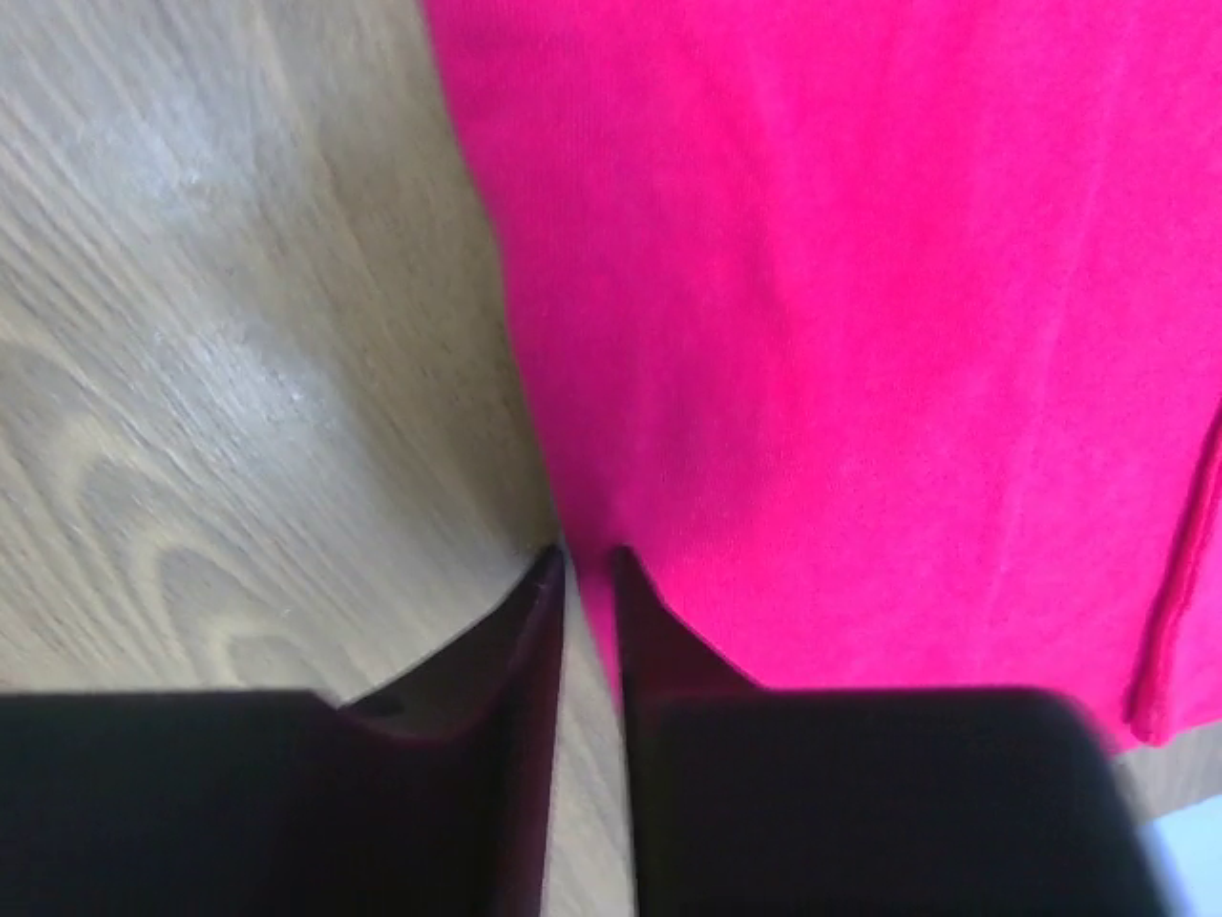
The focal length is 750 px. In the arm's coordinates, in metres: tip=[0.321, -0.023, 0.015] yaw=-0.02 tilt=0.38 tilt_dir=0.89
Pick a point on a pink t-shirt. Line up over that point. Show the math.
Pink t-shirt: at (863, 268)
Spot straight below the gripper: (584, 556)
Offset right in the picture ≈ 0.051 m
Offset up in the picture ≈ 0.055 m
Picture right, in the arm's axes = (cos(yaw), sin(yaw)) = (cos(-0.02), sin(-0.02)) = (1.000, -0.020)
Picture up, in the arm's axes = (-sin(yaw), cos(yaw)) = (0.020, 1.000)
Move = offset right · picture right + offset up · picture up = 0.051 · (1.000, -0.020) + 0.055 · (0.020, 1.000) = (0.052, 0.054) m
Goal = tip + move = (0.321, -0.023) + (0.052, 0.054) = (0.373, 0.031) m
Length of the move = √(0.052² + 0.054²) = 0.075 m
Lined up to begin with (within 0.02 m)? 0.075 ≥ 0.02, so no
